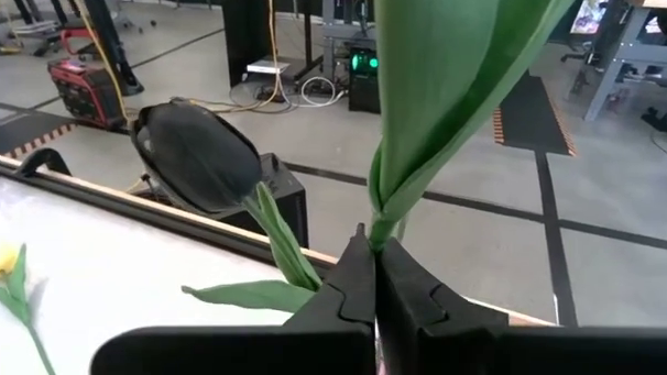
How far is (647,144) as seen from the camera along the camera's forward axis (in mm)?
2710

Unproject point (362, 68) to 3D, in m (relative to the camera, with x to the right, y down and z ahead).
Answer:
(0.231, -0.936, 2.815)

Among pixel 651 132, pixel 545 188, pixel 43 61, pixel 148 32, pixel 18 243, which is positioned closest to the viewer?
pixel 18 243

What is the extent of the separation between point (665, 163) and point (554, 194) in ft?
3.538

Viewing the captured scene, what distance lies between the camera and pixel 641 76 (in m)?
2.995

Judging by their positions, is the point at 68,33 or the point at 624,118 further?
the point at 68,33

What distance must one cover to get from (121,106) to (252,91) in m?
1.081

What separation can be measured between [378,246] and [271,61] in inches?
141.79

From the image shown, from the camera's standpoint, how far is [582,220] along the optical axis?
1.966 metres

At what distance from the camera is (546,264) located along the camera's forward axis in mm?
1698

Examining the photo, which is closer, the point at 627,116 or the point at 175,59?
the point at 627,116

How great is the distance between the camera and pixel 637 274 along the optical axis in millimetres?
1647

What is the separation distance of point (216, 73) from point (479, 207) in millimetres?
2878

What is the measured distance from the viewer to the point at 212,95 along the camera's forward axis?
321.4cm

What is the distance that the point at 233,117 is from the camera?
2872 millimetres

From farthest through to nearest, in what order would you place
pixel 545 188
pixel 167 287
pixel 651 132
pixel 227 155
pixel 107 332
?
pixel 651 132, pixel 545 188, pixel 167 287, pixel 107 332, pixel 227 155

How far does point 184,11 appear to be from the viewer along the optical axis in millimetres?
5460

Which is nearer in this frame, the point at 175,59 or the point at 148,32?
the point at 175,59

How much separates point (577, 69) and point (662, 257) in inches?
124.69

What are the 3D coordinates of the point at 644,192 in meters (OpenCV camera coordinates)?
(1.959, 0.035, 2.184)

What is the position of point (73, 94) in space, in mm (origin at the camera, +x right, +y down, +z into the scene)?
(-1867, -670, 2566)

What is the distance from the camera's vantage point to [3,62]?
3.741m

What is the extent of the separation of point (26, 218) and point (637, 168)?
126.41 inches
